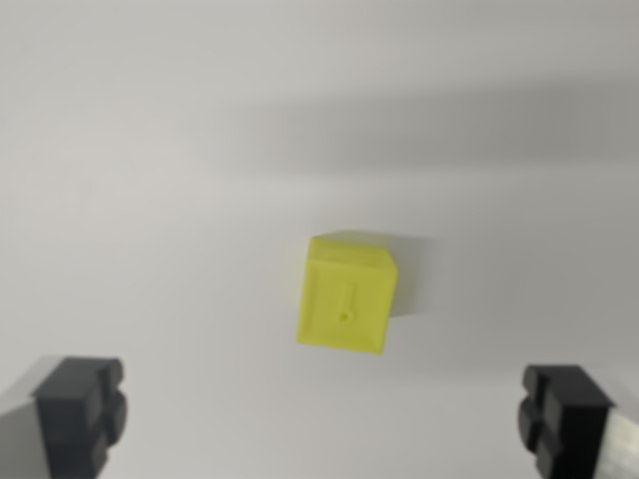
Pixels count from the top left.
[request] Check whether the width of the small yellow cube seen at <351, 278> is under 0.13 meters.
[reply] Yes.
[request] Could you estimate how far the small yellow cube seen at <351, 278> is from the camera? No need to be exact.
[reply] 30 centimeters.
